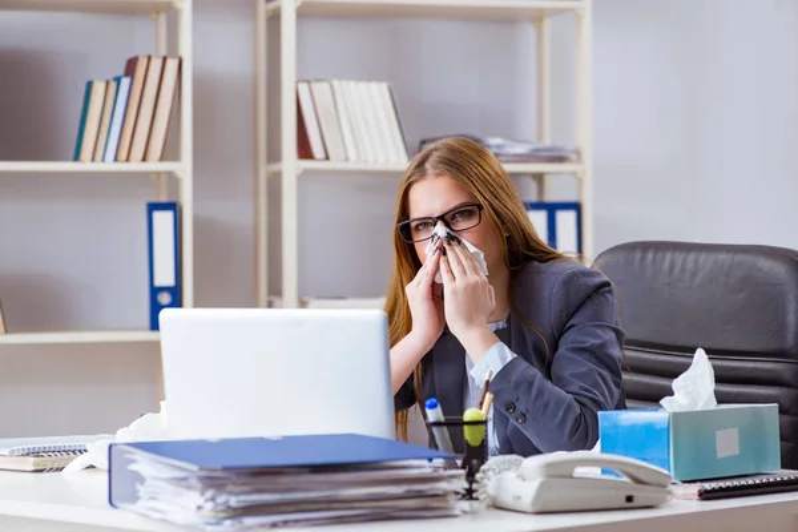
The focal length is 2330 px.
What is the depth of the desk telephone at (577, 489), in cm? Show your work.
Opposite edges: (487, 487), (670, 478)
True size across the view ≈ 22.8 cm
Size in pixels = √((670 - 487)² + (487 - 478)²) = 183 px
Distance from the camera = focal length · true size / size in pixels = 2330 · 22.8 / 183 = 290.3 cm
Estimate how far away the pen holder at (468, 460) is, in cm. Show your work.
Opposite edges: (433, 421), (472, 499)
True size across the view ≈ 11.1 cm
Size in pixels = √((472 - 433)² + (499 - 421)²) = 87 px
Distance from the camera = focal length · true size / size in pixels = 2330 · 11.1 / 87 = 297.3 cm
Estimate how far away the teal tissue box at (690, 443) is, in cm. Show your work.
Opposite edges: (600, 449), (780, 438)
True size across the view ≈ 23.3 cm
Size in pixels = √((780 - 600)² + (449 - 438)²) = 180 px
Distance from the camera = focal length · true size / size in pixels = 2330 · 23.3 / 180 = 301.6 cm
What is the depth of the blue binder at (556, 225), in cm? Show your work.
Opposite edges: (525, 207), (581, 207)
True size across the view ≈ 11.2 cm
Size in pixels = 581 - 525 = 56 px
Distance from the camera = focal length · true size / size in pixels = 2330 · 11.2 / 56 = 466.0 cm
